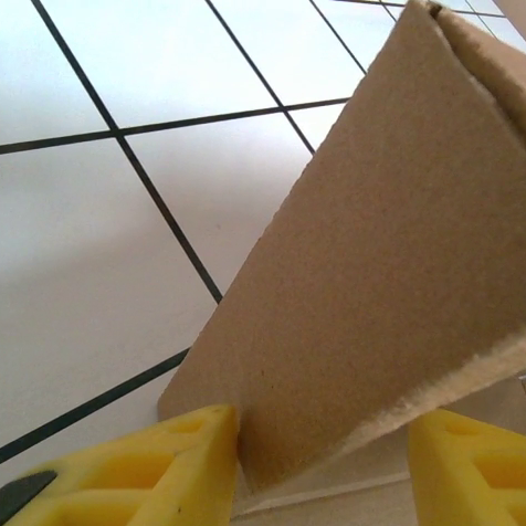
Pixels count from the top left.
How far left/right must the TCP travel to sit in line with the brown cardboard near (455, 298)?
1.5 centimetres to the right
